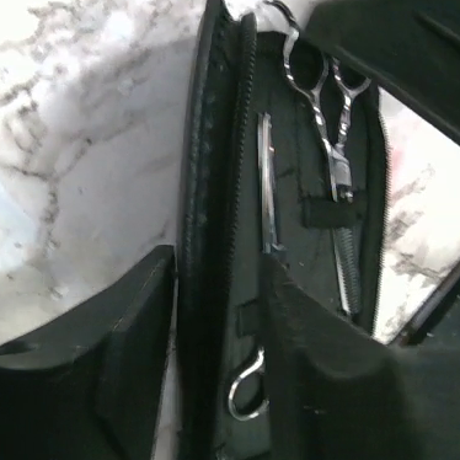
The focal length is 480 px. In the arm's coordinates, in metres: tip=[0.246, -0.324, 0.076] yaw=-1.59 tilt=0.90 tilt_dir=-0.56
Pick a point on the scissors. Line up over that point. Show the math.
Scissors: pixel (267, 207)
Spot straight below the gripper: (212, 264)
Gap right in the picture ≈ 0.060 m
Gap up in the picture ≈ 0.007 m
Picture right, in the arm's axes = (cos(yaw), sin(yaw)) = (cos(-1.59), sin(-1.59)) = (-0.019, -1.000)
Picture up, in the arm's axes = (-sin(yaw), cos(yaw)) = (1.000, -0.019)
Move = gap right · picture right + gap up · picture up = 0.060 · (-0.019, -1.000) + 0.007 · (1.000, -0.019) = (0.006, -0.060) m
New position = tip + move = (0.246, -0.324) + (0.006, -0.060) = (0.252, -0.384) m
Length of the move = √(0.006² + (-0.060)²) = 0.060 m
Lined up already (within 0.02 m)? 0.060 ≥ 0.02, so no
